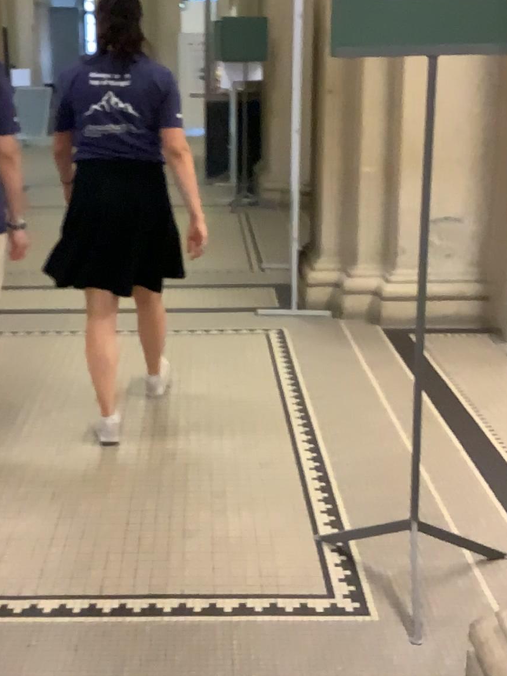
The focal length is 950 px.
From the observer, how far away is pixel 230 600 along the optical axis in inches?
101

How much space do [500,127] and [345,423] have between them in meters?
1.94

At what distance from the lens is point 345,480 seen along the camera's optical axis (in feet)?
10.8

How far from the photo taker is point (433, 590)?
2583mm

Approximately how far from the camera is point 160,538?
9.48ft

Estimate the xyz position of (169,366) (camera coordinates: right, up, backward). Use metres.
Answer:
(-0.40, -0.13, -4.49)

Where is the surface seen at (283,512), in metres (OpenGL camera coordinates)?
(0.09, -0.55, -3.07)

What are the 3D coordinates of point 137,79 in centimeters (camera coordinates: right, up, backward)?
(-42, 93, -336)

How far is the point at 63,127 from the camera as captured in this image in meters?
3.43

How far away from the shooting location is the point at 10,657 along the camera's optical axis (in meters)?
2.32

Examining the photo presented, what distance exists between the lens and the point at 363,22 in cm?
230

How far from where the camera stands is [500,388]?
169 inches

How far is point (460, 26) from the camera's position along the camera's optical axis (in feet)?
7.44
